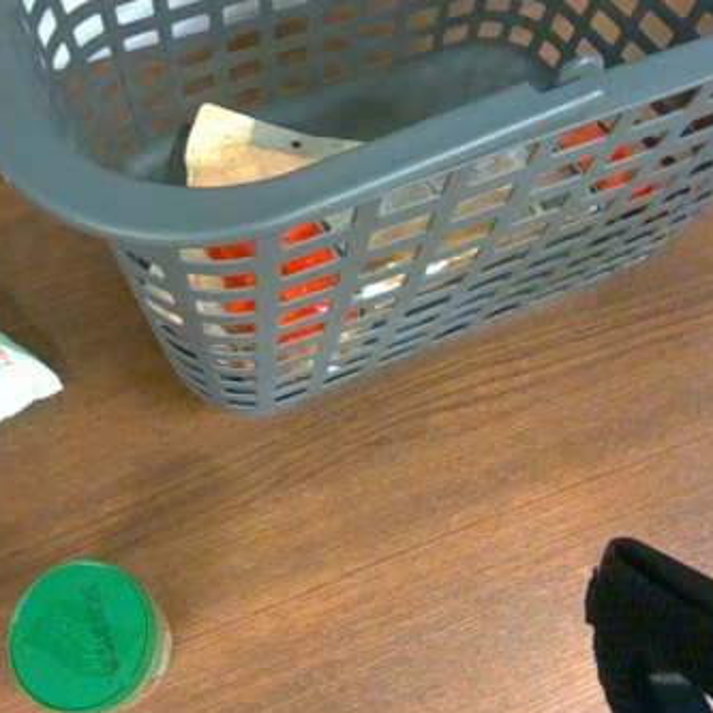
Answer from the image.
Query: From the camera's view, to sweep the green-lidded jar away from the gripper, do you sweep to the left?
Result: yes
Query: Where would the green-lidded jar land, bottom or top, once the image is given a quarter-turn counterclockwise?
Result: bottom
